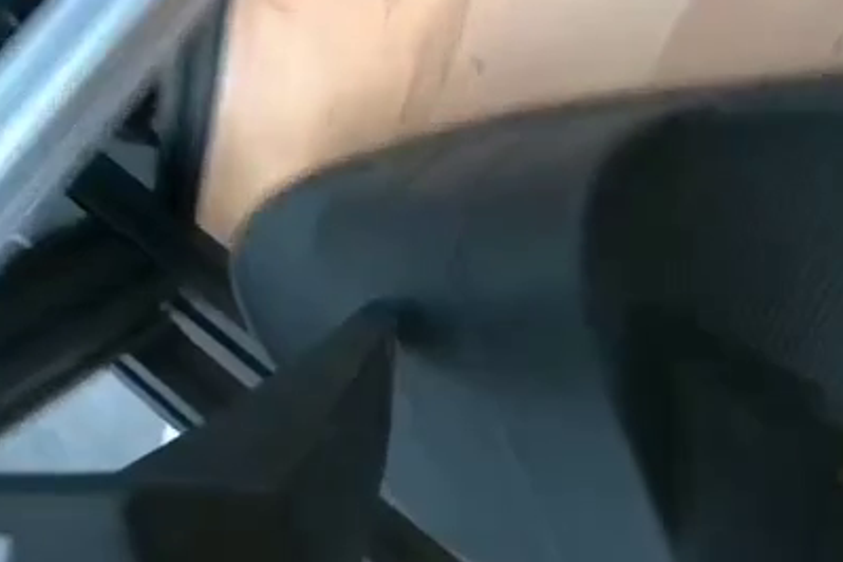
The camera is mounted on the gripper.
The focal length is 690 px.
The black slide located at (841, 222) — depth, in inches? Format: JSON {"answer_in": 4.3}
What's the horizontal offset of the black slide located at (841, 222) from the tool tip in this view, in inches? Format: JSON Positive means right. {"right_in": 2.1}
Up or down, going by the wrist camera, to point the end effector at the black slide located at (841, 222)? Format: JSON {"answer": "up"}
